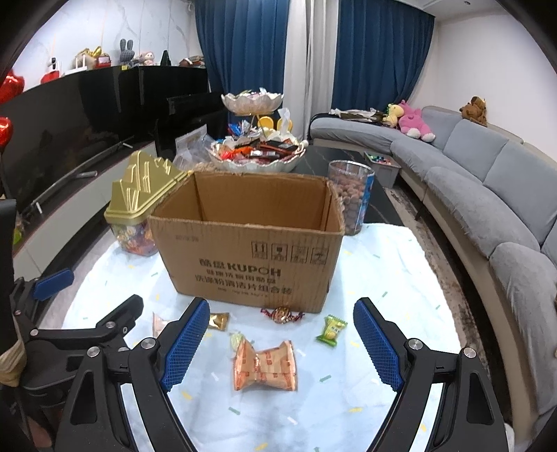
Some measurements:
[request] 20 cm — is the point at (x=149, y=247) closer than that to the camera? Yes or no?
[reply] No.
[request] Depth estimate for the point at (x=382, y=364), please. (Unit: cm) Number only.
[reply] 7.5
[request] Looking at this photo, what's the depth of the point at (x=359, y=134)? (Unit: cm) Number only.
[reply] 164.4
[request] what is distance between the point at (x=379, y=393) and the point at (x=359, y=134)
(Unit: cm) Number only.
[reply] 191.1
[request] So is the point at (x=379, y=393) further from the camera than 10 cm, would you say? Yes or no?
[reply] Yes.
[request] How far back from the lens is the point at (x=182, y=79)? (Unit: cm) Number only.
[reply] 167.4
